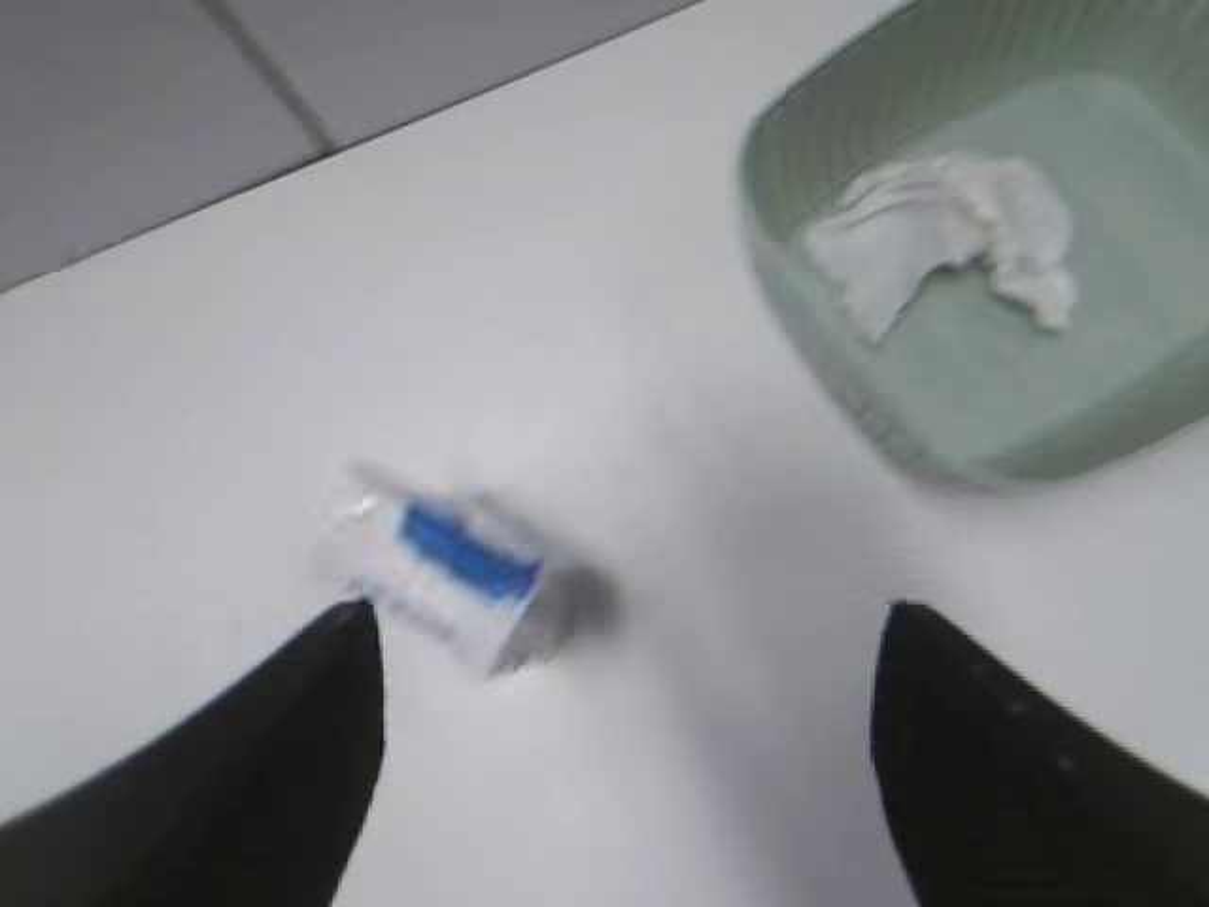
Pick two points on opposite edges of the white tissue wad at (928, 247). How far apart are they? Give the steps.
Real size: about 10.5 cm
Edges: (810, 257), (1072, 236)
Size in the image = sqrt((1072 - 810)^2 + (257 - 236)^2) = 263 px
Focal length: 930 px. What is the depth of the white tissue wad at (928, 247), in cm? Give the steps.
Depth = focal length * real size / size in the image = 930 * 10.5 / 263 = 37.1 cm
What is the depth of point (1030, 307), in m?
0.375
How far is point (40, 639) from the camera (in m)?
0.369
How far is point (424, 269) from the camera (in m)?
0.395
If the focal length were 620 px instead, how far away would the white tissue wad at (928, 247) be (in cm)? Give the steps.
Depth = focal length * real size / size in the image = 620 * 10.5 / 263 = 24.8 cm
